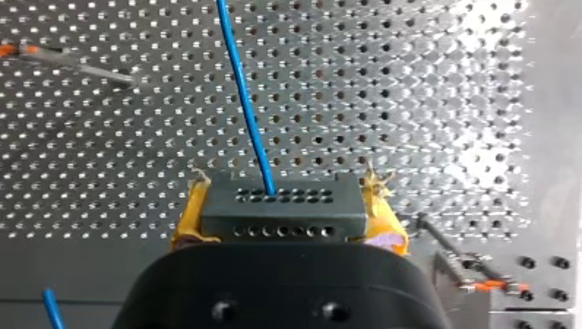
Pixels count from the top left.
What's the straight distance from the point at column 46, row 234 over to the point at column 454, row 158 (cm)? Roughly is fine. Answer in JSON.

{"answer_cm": 40}

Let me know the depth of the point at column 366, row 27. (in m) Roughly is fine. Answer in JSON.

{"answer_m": 0.40}

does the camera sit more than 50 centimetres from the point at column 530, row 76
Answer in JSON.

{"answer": false}

